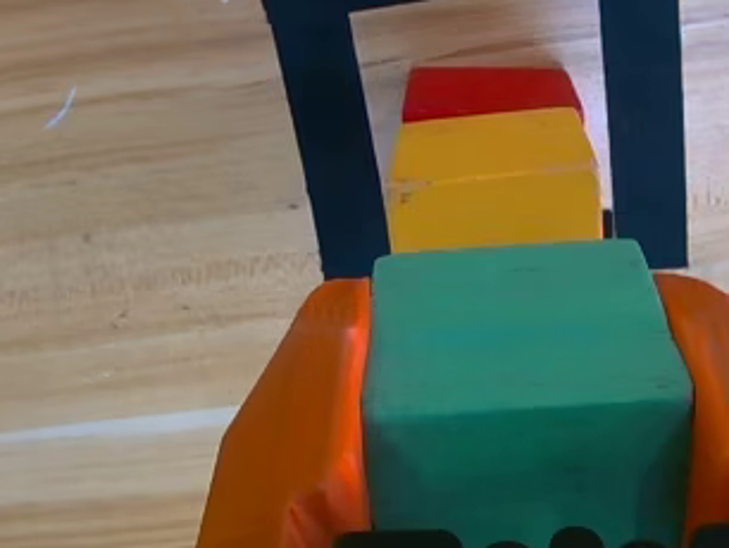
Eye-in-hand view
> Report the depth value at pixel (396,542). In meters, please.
About 0.082 meters from the camera.
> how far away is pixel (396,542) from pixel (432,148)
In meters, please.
Roughly 0.111 meters in a straight line.
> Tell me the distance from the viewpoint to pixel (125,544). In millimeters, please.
Close to 313 millimeters.
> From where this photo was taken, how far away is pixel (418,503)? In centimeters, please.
That's 11.9 centimeters.
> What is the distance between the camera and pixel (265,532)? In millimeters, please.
It's about 95 millimeters away.
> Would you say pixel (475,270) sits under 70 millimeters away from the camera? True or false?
false
